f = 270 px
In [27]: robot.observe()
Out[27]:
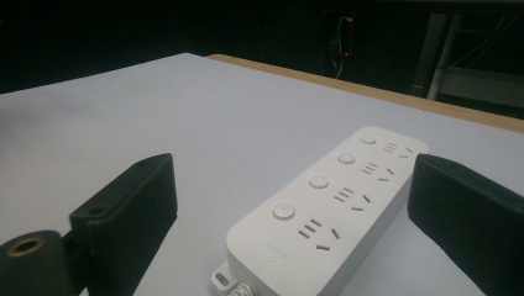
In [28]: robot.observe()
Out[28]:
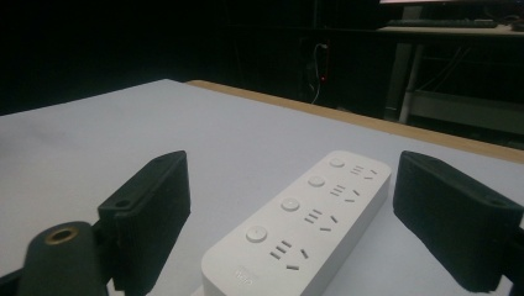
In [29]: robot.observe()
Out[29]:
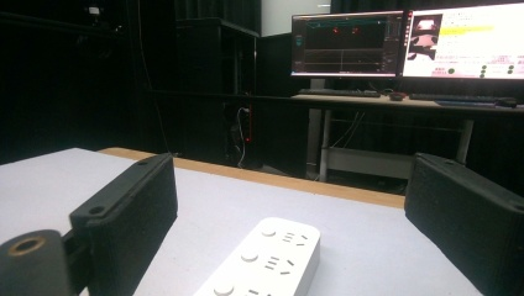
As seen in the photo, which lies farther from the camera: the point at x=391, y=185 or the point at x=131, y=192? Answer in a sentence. As for the point at x=391, y=185 and the point at x=131, y=192, the farther away is the point at x=391, y=185.
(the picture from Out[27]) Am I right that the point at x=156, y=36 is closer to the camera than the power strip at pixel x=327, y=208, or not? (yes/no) no
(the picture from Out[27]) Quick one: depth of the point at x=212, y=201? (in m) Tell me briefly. The point at x=212, y=201 is at a depth of 0.240 m.
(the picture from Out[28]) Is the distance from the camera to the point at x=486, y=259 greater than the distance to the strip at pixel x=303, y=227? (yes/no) no
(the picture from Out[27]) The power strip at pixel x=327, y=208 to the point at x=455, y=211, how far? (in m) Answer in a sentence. In the real scene, the power strip at pixel x=327, y=208 and the point at x=455, y=211 are separated by 0.118 m, point to point.
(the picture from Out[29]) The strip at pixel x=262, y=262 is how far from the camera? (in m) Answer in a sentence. The camera is separated from the strip at pixel x=262, y=262 by 0.232 m.
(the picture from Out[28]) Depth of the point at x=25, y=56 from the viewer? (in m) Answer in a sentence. Along the camera's viewing axis, the point at x=25, y=56 is 0.624 m out.
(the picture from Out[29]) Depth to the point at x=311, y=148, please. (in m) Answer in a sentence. The distance between the camera and the point at x=311, y=148 comes out to 1.991 m.
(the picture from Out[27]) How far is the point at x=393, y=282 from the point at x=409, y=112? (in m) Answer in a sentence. The 3D distance between the point at x=393, y=282 and the point at x=409, y=112 comes to 0.284 m.
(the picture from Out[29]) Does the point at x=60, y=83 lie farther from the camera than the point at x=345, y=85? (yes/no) no
